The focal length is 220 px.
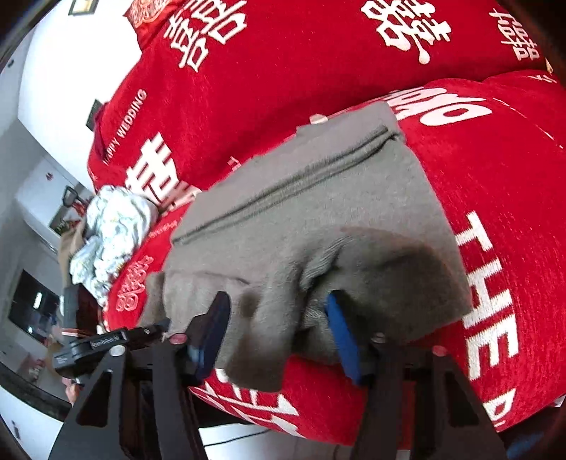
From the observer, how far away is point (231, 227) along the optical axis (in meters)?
0.291

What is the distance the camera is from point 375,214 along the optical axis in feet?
0.531

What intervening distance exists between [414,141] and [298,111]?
30.0cm

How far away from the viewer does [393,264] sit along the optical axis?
0.348 ft

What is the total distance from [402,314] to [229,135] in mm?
517

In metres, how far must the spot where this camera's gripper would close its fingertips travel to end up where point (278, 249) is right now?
0.086

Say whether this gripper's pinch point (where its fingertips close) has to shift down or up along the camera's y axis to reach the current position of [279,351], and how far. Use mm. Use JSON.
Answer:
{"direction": "down", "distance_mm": 25}

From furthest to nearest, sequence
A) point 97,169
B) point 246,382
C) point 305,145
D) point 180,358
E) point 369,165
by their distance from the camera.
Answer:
point 97,169 → point 305,145 → point 369,165 → point 246,382 → point 180,358

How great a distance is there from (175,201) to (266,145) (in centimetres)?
44.7

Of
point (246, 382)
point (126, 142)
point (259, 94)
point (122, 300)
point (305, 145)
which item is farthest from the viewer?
point (126, 142)

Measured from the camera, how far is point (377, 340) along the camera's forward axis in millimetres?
70

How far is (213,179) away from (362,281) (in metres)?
0.608

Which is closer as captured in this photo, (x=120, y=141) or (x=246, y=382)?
(x=246, y=382)

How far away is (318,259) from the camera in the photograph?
116 mm

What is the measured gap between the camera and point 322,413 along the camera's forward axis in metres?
0.119

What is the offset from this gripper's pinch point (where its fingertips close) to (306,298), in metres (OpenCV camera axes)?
(0.016, -0.003, -0.005)

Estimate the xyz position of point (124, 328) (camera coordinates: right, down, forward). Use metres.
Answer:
(-0.172, 0.097, 0.185)

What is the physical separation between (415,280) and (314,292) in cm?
5.9

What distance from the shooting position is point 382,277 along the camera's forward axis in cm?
10.9

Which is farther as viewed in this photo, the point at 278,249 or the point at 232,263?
the point at 232,263

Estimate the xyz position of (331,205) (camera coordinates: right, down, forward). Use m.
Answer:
(0.050, -0.034, 0.199)

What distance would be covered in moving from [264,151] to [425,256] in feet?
1.598

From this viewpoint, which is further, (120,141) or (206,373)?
(120,141)

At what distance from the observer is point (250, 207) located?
0.894 ft

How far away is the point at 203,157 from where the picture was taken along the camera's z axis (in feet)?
1.783

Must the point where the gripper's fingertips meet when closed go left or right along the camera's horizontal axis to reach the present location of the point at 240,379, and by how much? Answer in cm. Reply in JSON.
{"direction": "left", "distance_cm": 2.4}

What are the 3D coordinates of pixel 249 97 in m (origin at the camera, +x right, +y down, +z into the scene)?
(-0.062, -0.317, 0.402)
